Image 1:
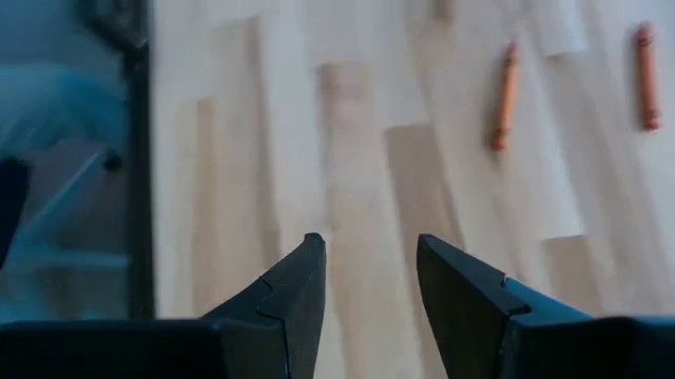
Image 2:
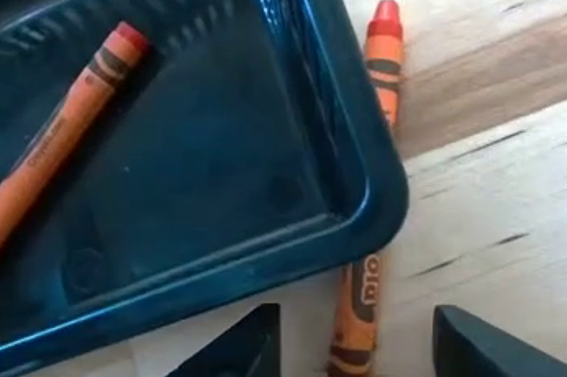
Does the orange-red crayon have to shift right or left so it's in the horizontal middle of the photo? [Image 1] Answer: left
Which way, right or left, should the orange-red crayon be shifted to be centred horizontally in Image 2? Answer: right
